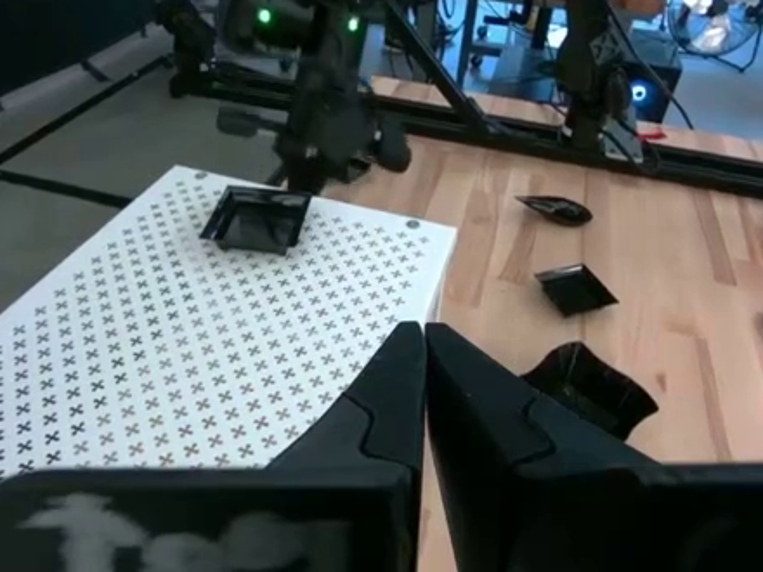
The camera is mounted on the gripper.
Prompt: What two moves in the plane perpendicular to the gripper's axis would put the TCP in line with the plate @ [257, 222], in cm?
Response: The gripper should go 9.6 cm to the left and 5.7 cm down.

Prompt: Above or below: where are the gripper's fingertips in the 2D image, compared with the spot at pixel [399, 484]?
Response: The gripper's fingertips appear above the spot at pixel [399, 484] in the 2D image.

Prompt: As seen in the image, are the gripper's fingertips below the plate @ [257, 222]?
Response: Yes.

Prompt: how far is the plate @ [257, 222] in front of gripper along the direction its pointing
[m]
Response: 0.268 m in the pointing direction.

